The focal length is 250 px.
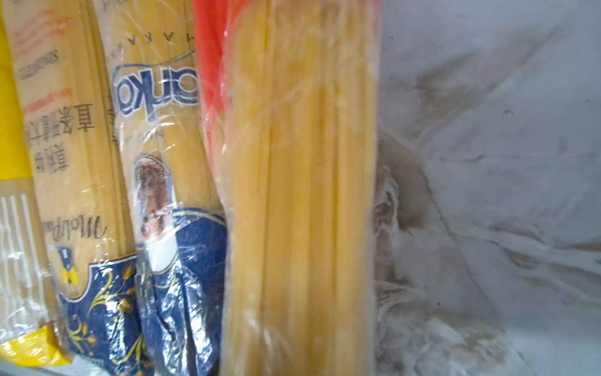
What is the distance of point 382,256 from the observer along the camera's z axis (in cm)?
13.3

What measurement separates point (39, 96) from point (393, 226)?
0.698ft

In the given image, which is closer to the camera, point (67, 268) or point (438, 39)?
point (438, 39)

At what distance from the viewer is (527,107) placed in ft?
0.370

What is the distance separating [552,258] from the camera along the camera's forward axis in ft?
0.382

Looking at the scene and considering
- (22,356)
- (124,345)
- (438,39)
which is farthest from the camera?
(22,356)

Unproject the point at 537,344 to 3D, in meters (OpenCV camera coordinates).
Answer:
(0.108, 0.067, 0.121)

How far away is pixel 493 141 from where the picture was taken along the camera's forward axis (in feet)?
0.383

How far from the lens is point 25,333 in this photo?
15.9 centimetres

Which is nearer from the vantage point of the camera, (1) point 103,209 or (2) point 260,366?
(2) point 260,366

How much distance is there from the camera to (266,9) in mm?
58

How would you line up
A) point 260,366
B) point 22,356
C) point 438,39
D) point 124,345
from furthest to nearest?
point 22,356, point 124,345, point 438,39, point 260,366

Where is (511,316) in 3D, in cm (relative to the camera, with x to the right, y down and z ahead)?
(9.8, 5.6, 12.2)

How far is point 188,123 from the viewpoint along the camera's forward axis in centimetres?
12.0

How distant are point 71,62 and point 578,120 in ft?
0.808

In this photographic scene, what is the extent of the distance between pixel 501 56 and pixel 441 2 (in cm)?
3.4

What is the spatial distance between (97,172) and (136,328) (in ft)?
0.285

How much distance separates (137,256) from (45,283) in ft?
0.304

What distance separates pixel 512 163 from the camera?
4.57 inches

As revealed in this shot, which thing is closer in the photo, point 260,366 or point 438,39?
point 260,366

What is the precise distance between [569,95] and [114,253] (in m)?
0.230

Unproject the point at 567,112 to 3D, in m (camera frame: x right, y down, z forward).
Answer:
(0.110, -0.029, 0.110)

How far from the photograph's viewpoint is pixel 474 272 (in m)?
0.124
